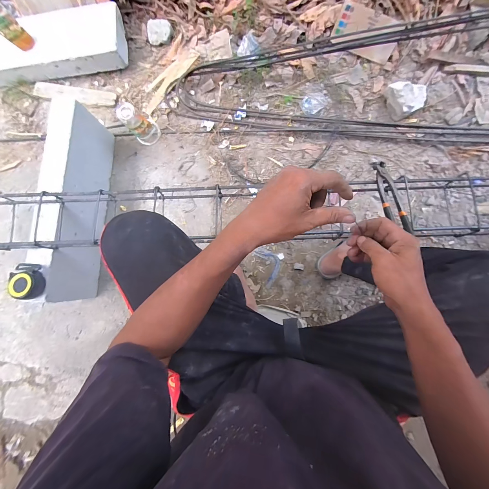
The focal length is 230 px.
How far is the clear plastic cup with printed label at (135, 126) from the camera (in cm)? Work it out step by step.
Opposite edges: (119, 105), (156, 142)
Physical span: about 17.8 cm
Span in the image = sqrt((156 - 119)^2 + (142 - 105)^2) = 52 px
Depth = focal length * physical span / span in the image = 230 * 17.8 / 52 = 78.7 cm
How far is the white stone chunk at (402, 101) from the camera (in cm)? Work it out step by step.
Opposite edges: (383, 94), (426, 94)
Physical span: about 15.3 cm
Span in the image = 426 - 383 = 43 px
Depth = focal length * physical span / span in the image = 230 * 15.3 / 43 = 81.8 cm
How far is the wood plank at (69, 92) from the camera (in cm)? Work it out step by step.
Opposite edges: (33, 88), (116, 101)
Physical span: about 32.9 cm
Span in the image = sqrt((116 - 33)^2 + (101 - 88)^2) = 84 px
Depth = focal length * physical span / span in the image = 230 * 32.9 / 84 = 90.1 cm
